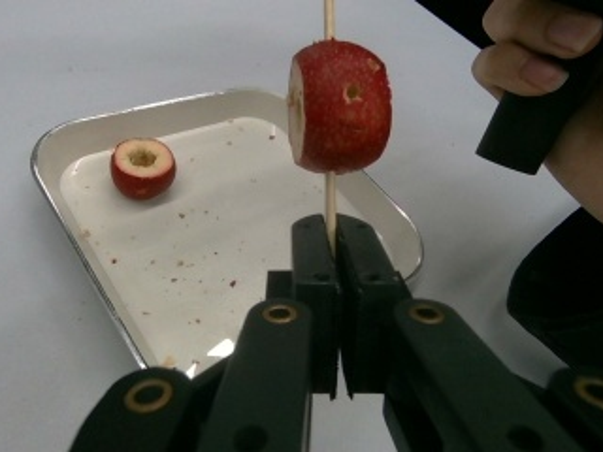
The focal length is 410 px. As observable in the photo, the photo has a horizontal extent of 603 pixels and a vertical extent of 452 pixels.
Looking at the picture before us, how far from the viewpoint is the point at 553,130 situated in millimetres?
147

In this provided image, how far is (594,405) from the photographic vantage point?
0.180ft

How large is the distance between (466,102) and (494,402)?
369mm

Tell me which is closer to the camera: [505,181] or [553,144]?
[553,144]

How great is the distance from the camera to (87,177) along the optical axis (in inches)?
7.54

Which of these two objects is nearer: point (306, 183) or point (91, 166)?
point (91, 166)

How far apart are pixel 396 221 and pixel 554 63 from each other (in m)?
0.107

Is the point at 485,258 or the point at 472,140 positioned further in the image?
the point at 472,140

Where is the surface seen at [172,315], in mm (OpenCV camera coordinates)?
(-52, 36, 164)

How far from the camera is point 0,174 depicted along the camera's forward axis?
0.181m

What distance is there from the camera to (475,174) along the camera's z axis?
0.305 metres

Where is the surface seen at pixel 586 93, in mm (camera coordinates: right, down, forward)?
(98, -46, 143)

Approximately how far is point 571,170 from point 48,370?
204 millimetres

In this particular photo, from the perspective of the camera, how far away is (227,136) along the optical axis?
0.787ft

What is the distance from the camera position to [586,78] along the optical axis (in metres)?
0.136

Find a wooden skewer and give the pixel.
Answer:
[330, 202]

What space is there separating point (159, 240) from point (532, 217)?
0.252 metres

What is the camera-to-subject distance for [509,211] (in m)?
0.289
